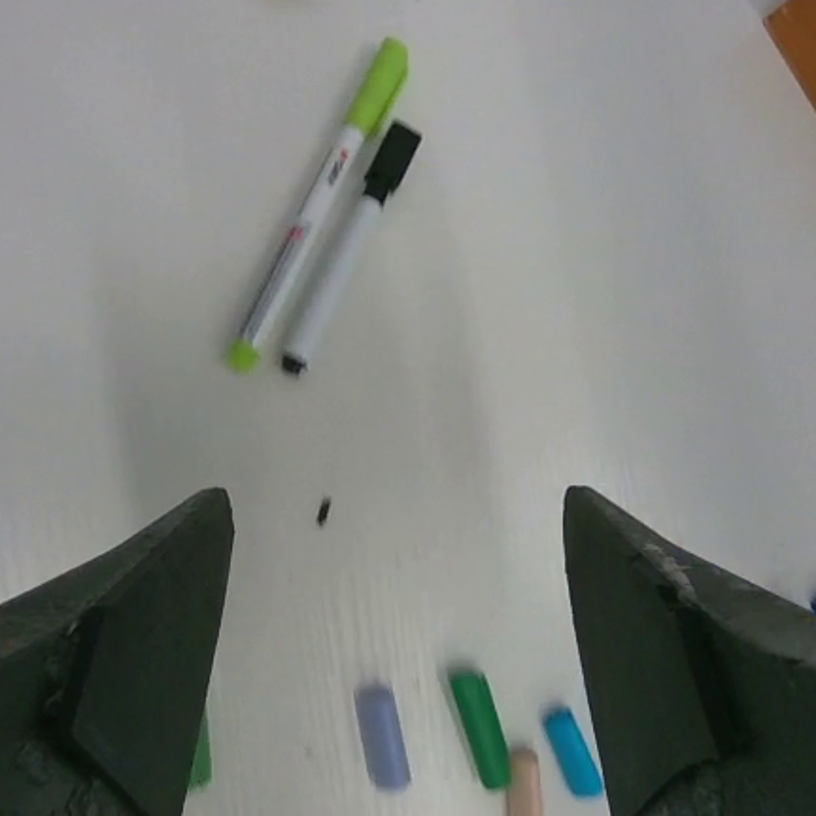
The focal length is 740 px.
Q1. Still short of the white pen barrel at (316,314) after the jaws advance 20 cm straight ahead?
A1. no

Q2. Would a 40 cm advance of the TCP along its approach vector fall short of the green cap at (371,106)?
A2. no

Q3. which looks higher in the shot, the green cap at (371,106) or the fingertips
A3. the green cap at (371,106)

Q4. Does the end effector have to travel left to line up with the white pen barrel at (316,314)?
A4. yes

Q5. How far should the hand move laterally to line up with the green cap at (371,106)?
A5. left: 0.9 cm

